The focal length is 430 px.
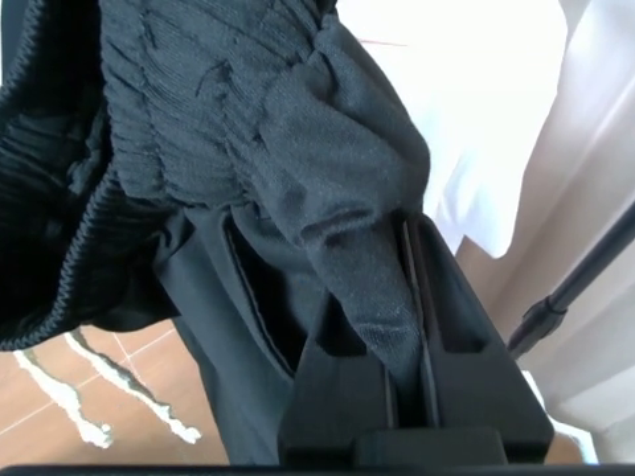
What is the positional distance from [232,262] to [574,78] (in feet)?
2.379

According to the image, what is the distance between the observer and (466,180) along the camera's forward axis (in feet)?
1.953

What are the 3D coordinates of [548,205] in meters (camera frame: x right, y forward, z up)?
(0.468, 0.825, 0.066)

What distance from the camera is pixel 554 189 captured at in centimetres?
79.0

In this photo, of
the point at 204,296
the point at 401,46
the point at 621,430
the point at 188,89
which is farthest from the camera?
the point at 621,430

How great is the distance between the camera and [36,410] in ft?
3.852

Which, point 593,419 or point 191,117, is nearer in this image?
point 191,117

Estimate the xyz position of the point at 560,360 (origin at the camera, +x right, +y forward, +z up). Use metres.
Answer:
(0.610, 1.016, -0.308)

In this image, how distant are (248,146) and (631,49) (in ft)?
2.312

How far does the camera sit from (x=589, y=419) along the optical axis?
3.318 feet

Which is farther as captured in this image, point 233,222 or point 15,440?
point 15,440

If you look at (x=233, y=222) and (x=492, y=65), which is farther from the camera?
(x=492, y=65)

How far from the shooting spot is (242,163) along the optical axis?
0.105 meters

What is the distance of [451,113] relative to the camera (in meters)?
0.517

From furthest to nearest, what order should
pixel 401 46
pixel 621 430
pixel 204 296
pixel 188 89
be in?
pixel 621 430, pixel 401 46, pixel 204 296, pixel 188 89

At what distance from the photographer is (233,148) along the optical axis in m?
0.105

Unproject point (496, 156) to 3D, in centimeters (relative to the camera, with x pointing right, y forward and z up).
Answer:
(24.0, 55.0, 10.9)

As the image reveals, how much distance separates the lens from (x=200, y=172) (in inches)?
4.43

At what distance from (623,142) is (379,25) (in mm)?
471

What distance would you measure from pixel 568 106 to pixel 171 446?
3.901ft

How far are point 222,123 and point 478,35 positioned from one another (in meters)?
0.438

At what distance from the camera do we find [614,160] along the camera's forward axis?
0.659m

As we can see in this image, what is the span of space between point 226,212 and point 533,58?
47.4 centimetres
